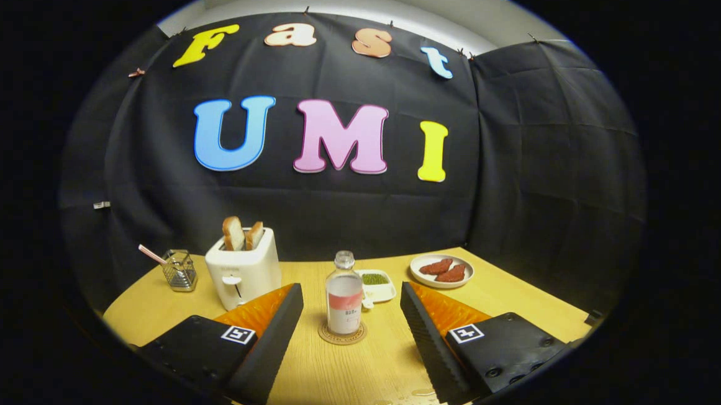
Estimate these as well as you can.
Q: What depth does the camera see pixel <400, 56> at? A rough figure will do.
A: 0.75 m
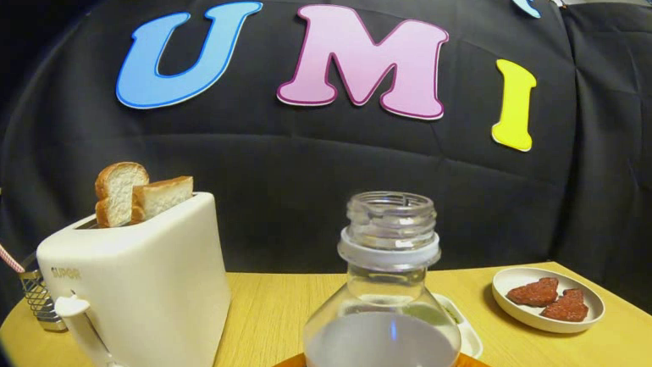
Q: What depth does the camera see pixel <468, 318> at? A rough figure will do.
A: 0.27 m
